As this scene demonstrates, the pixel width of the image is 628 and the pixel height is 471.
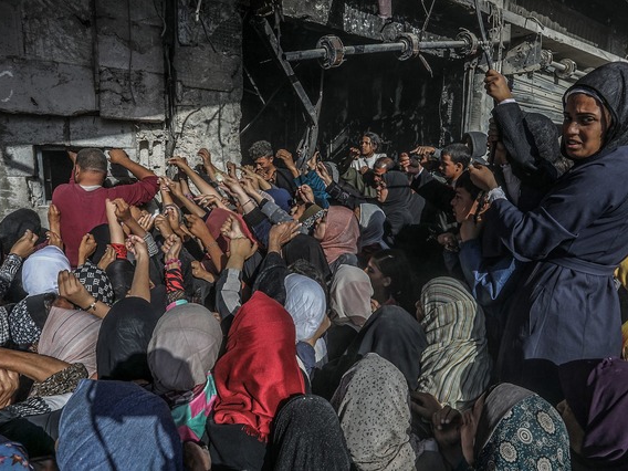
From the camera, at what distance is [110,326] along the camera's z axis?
7.56ft

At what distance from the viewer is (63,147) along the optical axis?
4.22 metres

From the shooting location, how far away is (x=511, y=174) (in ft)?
7.45

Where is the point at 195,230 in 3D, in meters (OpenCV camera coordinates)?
(-0.94, -0.04, 3.44)

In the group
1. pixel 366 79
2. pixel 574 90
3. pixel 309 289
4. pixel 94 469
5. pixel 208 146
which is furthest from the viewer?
pixel 366 79

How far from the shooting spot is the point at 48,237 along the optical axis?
3.69 metres

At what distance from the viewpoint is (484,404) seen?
68.0 inches

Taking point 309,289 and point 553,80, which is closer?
point 309,289

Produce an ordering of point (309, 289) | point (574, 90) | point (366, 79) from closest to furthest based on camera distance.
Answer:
1. point (574, 90)
2. point (309, 289)
3. point (366, 79)

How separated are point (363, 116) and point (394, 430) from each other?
21.3 feet

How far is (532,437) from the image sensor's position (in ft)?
4.95

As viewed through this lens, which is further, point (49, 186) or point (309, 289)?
point (49, 186)

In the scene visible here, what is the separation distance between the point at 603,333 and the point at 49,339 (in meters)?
2.87

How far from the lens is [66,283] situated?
105 inches

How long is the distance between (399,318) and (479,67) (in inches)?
210

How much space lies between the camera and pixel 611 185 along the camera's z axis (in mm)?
1763

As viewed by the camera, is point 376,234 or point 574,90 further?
point 376,234

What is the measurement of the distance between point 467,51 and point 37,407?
6266mm

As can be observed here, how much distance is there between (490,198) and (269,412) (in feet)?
4.80

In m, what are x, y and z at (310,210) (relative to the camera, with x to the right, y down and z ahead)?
(-0.03, -0.24, 4.07)

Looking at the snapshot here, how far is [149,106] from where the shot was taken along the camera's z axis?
448 centimetres

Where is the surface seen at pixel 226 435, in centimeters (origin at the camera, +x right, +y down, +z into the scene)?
(-39, 90, 194)

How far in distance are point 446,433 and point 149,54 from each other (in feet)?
14.2
